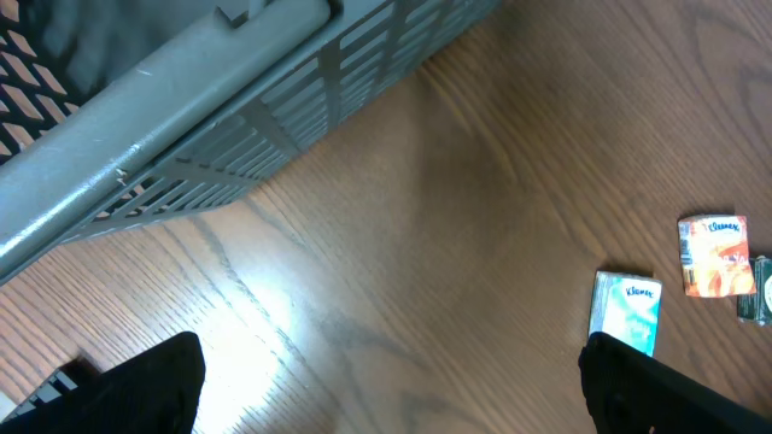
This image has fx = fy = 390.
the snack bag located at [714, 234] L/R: right
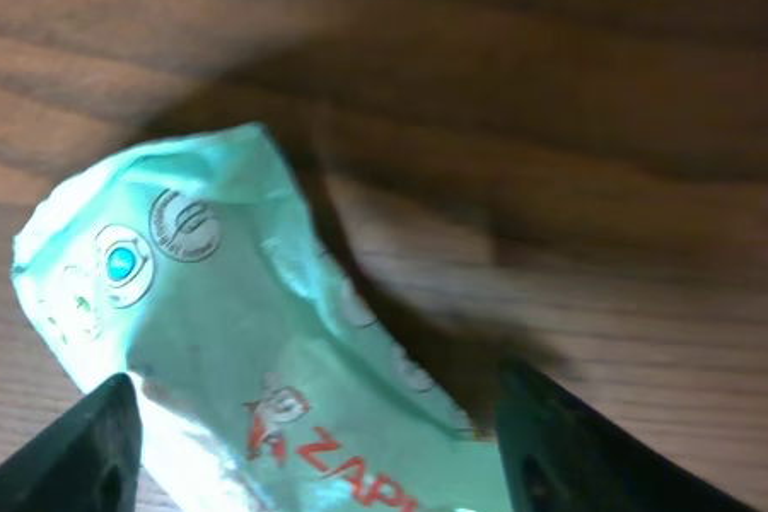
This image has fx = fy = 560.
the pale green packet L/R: left
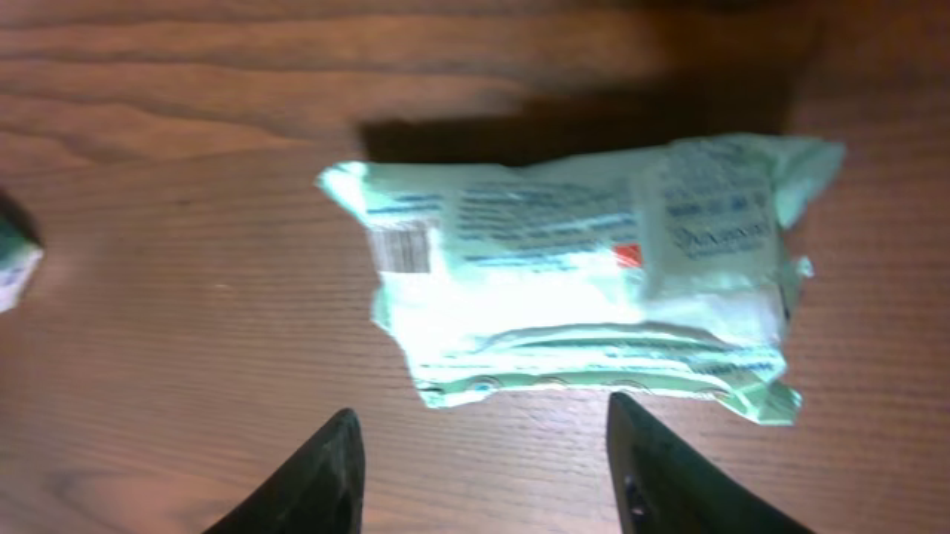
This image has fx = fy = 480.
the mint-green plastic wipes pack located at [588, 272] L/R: right
